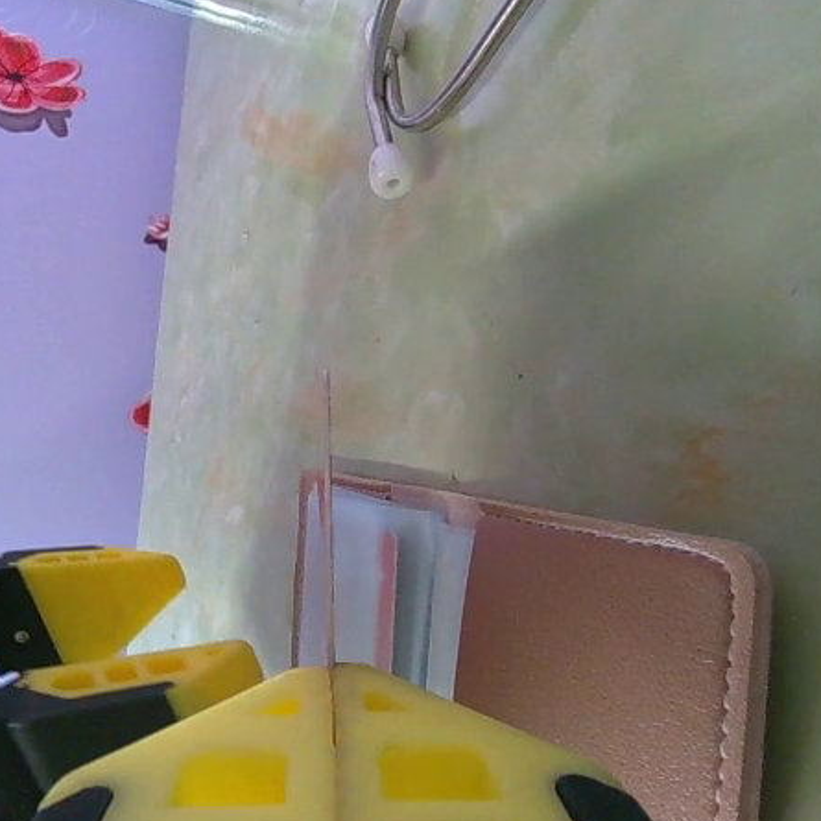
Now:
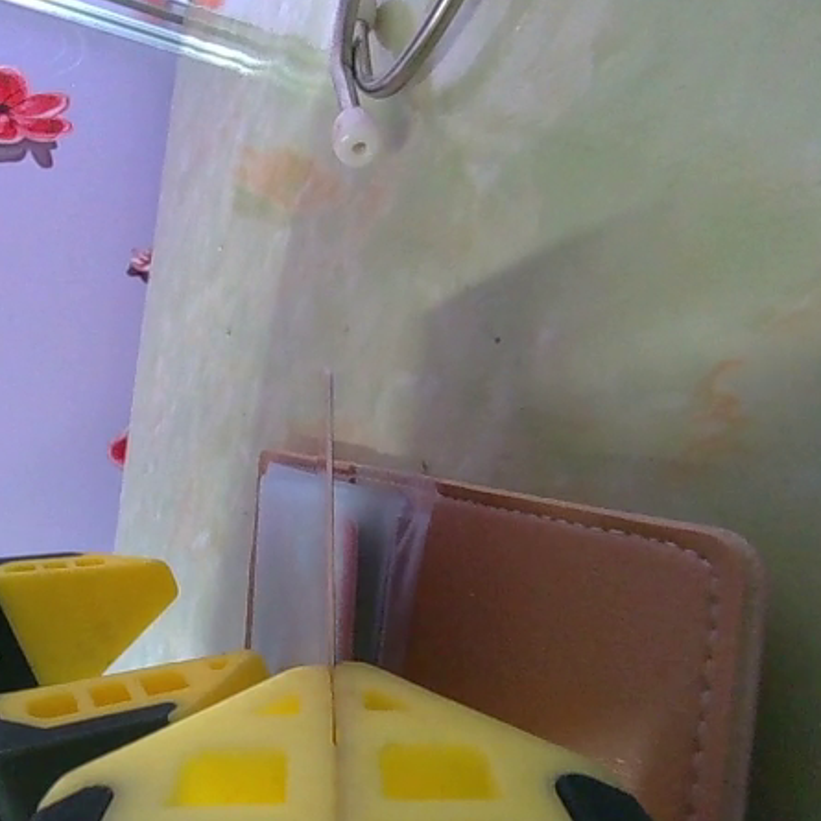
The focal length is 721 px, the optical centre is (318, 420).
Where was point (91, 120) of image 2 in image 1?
[104, 88]
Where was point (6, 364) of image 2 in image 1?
[29, 333]
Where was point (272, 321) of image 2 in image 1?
[302, 318]
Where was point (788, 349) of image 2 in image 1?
[758, 427]
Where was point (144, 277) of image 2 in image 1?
[162, 246]
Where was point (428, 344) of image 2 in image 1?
[457, 368]
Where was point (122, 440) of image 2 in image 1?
[145, 404]
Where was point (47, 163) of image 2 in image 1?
[62, 132]
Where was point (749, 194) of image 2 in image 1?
[734, 293]
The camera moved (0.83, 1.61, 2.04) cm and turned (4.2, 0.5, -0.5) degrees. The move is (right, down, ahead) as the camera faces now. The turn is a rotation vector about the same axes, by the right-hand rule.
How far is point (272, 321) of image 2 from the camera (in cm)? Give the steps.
Match in image 1: (302, 318)
Lens distortion: small
With the camera's turn undone = (302, 318) rotated by (-4.2, -0.5, 0.5) degrees = (297, 371)
Shift in y = 371 - 321 = 50 px
Pixels from centre = 371 - 420 = -49 px
Depth = (focal length * move down - pixels from centre * move ahead) / shift = (721 * 1.61 - (-49) * 2.04) / 50 = (1160.81 - (-99.96)) / 50 = 1260.77 / 50 = 25.2 cm
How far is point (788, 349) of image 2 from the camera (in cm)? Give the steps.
Match in image 1: (758, 427)
Lens distortion: small
With the camera's turn undone = (758, 427) rotated by (-4.2, -0.5, 0.5) degrees = (751, 484)
Shift in y = 484 - 349 = 135 px
Pixels from centre = 484 - 420 = 64 px
Depth = (focal length * move down - pixels from centre * move ahead) / shift = (721 * 1.61 - 64 * 2.04) / 135 = (1160.81 - 130.56) / 135 = 1030.25 / 135 = 7.6 cm
